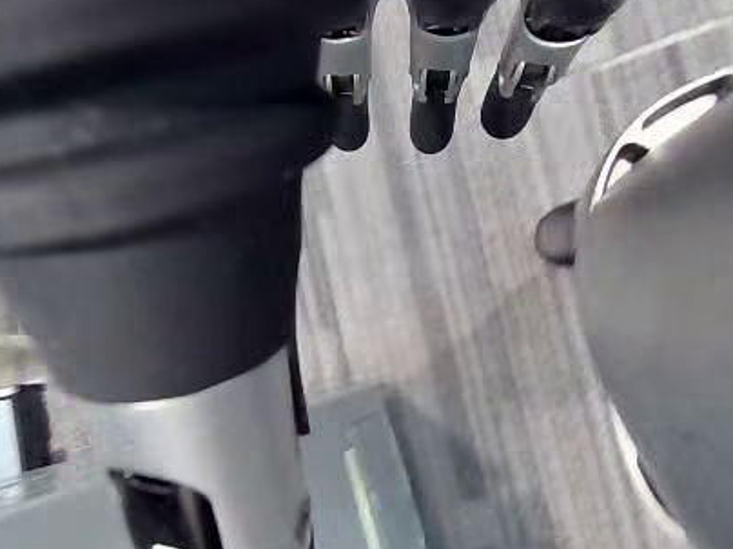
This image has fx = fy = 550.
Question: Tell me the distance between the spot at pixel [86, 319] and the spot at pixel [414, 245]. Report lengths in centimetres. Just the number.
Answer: 57.7

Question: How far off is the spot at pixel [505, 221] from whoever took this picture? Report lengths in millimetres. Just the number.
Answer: 590

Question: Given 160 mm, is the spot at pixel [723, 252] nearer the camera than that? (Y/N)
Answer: Y

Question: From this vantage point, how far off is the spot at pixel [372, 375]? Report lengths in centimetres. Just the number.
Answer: 62.8

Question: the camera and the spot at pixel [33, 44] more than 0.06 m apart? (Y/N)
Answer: N

